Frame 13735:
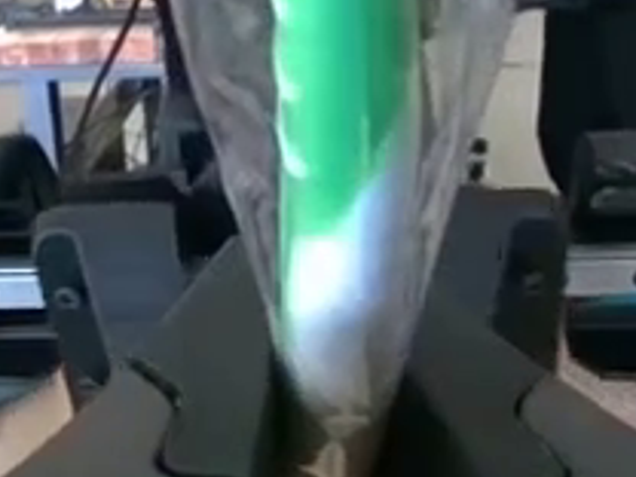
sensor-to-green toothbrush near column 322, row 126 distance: 7 centimetres.
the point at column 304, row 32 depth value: 7 centimetres.
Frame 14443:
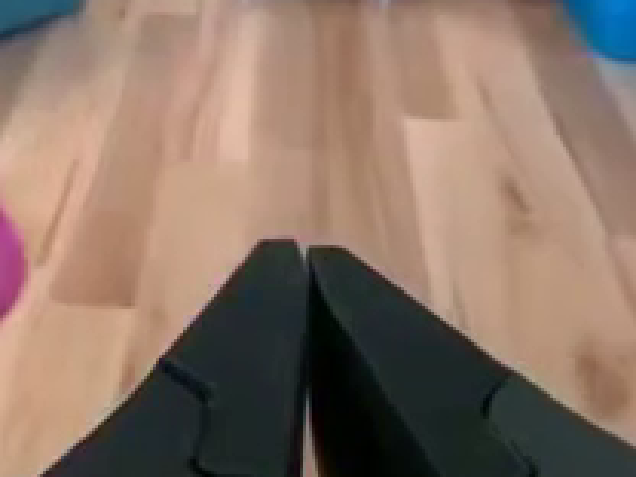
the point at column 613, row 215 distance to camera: 52 centimetres.
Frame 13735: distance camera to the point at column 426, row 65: 8 centimetres.
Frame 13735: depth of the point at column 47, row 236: 19 centimetres.
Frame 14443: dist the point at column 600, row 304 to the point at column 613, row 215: 7 centimetres.
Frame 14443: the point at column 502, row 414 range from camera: 7 centimetres.
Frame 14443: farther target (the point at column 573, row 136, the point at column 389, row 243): The point at column 573, row 136.
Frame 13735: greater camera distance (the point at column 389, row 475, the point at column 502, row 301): The point at column 502, row 301.
